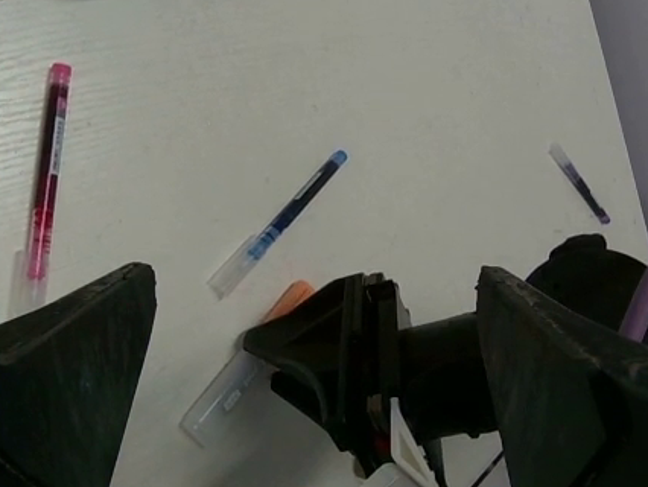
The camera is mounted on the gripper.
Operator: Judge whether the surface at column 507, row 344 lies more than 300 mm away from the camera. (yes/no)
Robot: No
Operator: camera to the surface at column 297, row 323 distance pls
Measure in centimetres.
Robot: 34.7 cm
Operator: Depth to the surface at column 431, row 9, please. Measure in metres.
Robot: 0.523 m
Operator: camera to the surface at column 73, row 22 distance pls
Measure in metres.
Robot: 0.316 m
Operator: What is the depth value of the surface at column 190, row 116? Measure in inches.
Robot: 14.1 in
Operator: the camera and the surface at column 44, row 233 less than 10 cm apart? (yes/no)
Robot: No
